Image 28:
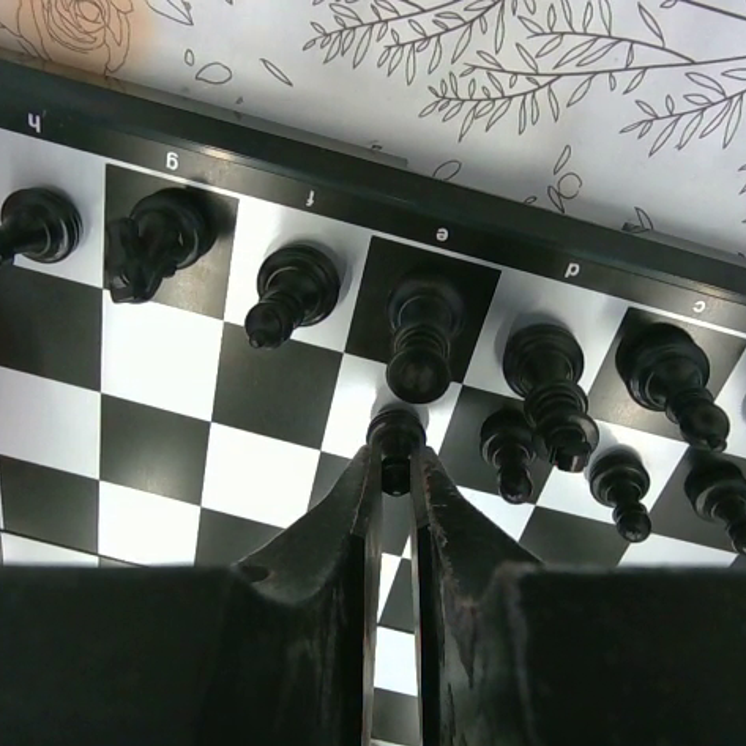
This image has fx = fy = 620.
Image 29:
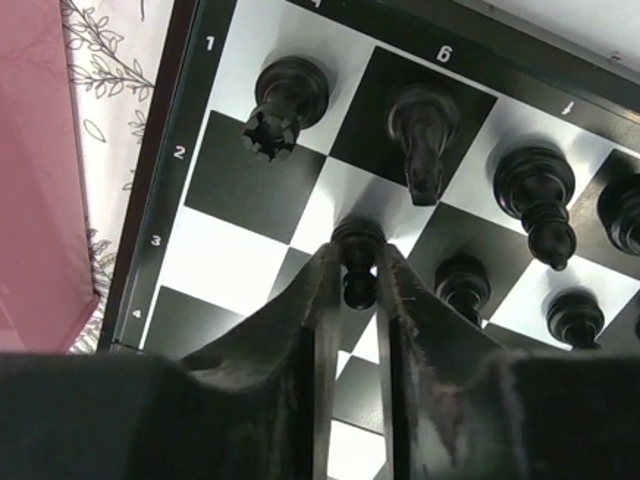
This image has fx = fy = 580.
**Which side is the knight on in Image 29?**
Right.

